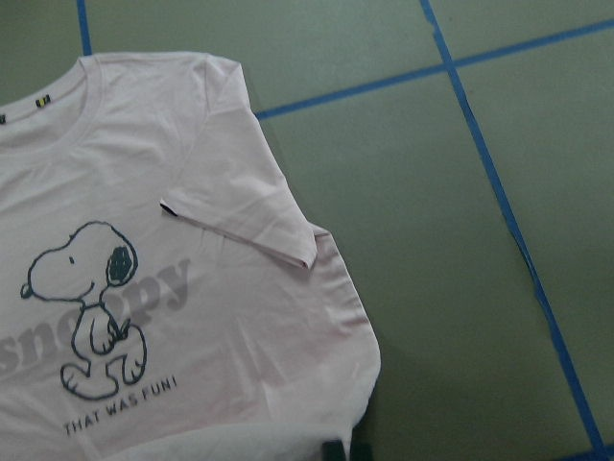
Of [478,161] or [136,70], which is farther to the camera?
[136,70]

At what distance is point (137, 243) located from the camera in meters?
0.458

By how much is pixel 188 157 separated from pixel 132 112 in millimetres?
89

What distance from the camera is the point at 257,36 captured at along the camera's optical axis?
0.516 m

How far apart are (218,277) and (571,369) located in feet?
1.118

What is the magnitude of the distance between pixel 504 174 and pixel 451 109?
8.9 cm

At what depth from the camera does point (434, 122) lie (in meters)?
0.474

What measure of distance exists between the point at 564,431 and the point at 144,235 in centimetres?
43.6

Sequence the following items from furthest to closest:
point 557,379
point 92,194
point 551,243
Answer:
point 92,194, point 551,243, point 557,379

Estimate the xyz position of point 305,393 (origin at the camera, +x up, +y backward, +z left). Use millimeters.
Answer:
(-150, -406, 2)

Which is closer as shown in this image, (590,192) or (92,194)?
(590,192)

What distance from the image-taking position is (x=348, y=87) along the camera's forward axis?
1.611 ft

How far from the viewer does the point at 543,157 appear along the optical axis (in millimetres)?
457

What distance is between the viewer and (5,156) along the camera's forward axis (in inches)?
19.41

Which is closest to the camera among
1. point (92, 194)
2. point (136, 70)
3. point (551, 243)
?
point (551, 243)

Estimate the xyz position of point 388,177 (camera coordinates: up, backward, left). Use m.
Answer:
(0.054, -0.462, -0.083)

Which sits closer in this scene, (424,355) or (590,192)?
(424,355)

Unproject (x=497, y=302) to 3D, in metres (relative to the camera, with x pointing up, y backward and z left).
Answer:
(-0.069, -0.422, -0.180)

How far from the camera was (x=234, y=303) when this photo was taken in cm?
43.5

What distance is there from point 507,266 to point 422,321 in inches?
3.90

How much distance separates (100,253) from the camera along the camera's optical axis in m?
0.457

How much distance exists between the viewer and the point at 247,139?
1.581 ft

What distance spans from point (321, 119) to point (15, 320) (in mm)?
374
